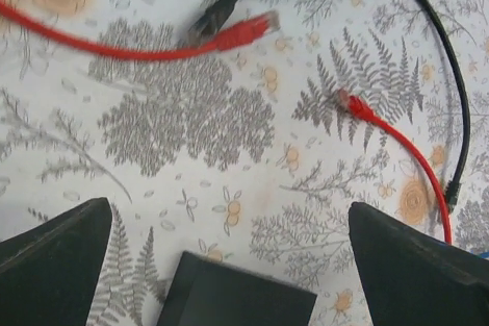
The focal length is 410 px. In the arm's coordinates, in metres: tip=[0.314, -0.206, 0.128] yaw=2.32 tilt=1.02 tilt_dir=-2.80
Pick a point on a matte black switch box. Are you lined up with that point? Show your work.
Matte black switch box: pixel (232, 325)
Spot straight below the gripper: (132, 195)
Offset right in the picture ≈ 0.057 m
Offset up in the picture ≈ -0.080 m
Picture right, in the arm's axes = (cos(yaw), sin(yaw)) = (cos(2.32), sin(2.32)) = (-0.681, 0.732)
Picture up, in the arm's axes = (-sin(yaw), cos(yaw)) = (-0.732, -0.681)
Move = offset right × picture right + offset up × picture up = 0.057 × (-0.681, 0.732) + (-0.080) × (-0.732, -0.681) = (0.020, 0.096) m
New position = tip + move = (0.314, -0.206) + (0.020, 0.096) = (0.334, -0.110) m
Distance to move = √(0.020² + 0.096²) = 0.098 m
Lined up (within 0.02 m)? 0.098 ≥ 0.02, so no
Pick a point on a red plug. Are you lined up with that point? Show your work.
Red plug: pixel (253, 28)
Spot straight below the gripper: (132, 195)
Offset right in the picture ≈ 0.065 m
Offset up in the picture ≈ 0.102 m
Picture right, in the arm's axes = (cos(yaw), sin(yaw)) = (cos(2.32), sin(2.32)) = (-0.681, 0.732)
Picture up, in the arm's axes = (-sin(yaw), cos(yaw)) = (-0.732, -0.681)
Move = offset right × picture right + offset up × picture up = 0.065 × (-0.681, 0.732) + 0.102 × (-0.732, -0.681) = (-0.119, -0.022) m
New position = tip + move = (0.314, -0.206) + (-0.119, -0.022) = (0.195, -0.228) m
Distance to move = √((-0.119)² + (-0.022)²) = 0.121 m
Lined up (within 0.02 m)? 0.121 ≥ 0.02, so no
